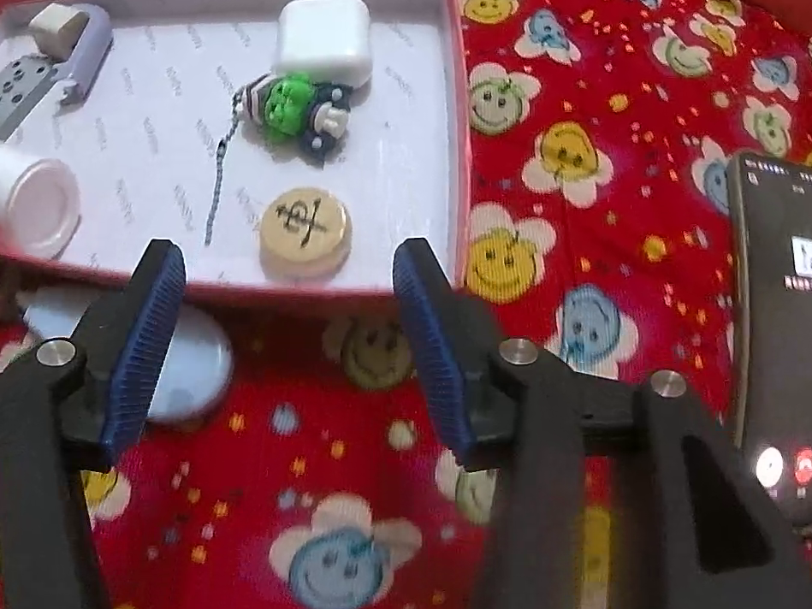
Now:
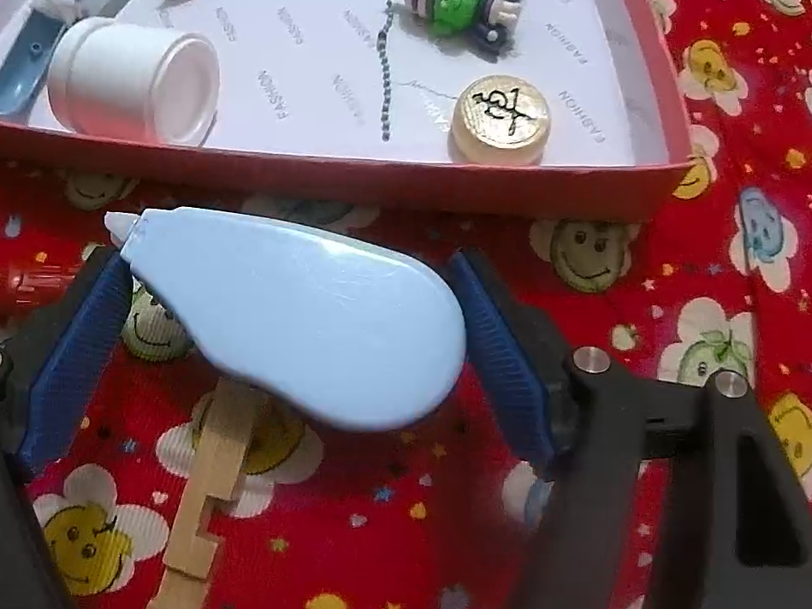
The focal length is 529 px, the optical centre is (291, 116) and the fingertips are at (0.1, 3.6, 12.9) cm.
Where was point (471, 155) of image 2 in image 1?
[268, 264]
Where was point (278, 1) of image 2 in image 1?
[146, 110]
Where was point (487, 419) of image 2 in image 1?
[253, 494]
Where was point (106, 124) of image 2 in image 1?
out of view
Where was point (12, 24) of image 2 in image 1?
out of view
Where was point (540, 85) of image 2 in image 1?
[346, 194]
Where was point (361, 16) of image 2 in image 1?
[210, 125]
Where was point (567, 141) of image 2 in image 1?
[368, 249]
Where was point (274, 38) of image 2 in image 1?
[135, 148]
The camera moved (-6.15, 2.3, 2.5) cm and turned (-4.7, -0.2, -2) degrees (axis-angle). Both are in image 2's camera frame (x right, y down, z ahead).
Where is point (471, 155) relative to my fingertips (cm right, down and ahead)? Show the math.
In image 1: (268, 264)
Lens distortion: small
Without the rotation = (268, 264) rotated by (4.7, 0.2, 2) degrees = (266, 217)
Parallax in x = 266 - 471 = -205 px
Pixels from centre = 266 - 291 = -25 px
Depth = (focal length · move right - pixels from centre · move ahead) / parallax = (529 · (-6.15) - (-25) · 2.5) / (-205) = (-3253.35 - (-62.5)) / (-205) = -3190.85 / (-205) = 15.6 cm
Right of the camera ≈ 5.5 cm
Down from the camera ≈ 1.2 cm
From the fingertips = (right, down, depth) - fingertips = (5.5, 1.2, 15.6) - (0.1, 3.6, 12.9) = (5.4, -2.4, 2.7) cm
Between the fingers? no
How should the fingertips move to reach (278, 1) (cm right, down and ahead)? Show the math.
In image 1: (146, 110)
Lens distortion: small
Without the rotation = (146, 110) rotated by (4.7, 0.2, 2) degrees = (148, 61)
Parallax in x = 148 - 278 = -130 px
Pixels from centre = 148 - 291 = -143 px
Depth = (focal length · move right - pixels from centre · move ahead) / parallax = (529 · (-6.15) - (-143) · 2.5) / (-130) = (-3253.35 - (-357.5)) / (-130) = -2895.85 / (-130) = 22.3 cm
Right of the camera = (x - centre x) · depth / focal length = (278 - 291) · 22.3 / 529 = -0.5 cm
Down from the camera = (y - centre y) · depth / focal length = (1 - 116) · 22.3 / 529 = -4.8 cm
From the fingertips = (right, down, depth) - fingertips = (-0.5, -4.8, 22.3) - (0.1, 3.6, 12.9) = (-0.6, -8.4, 9.4) cm
Between the fingers? no
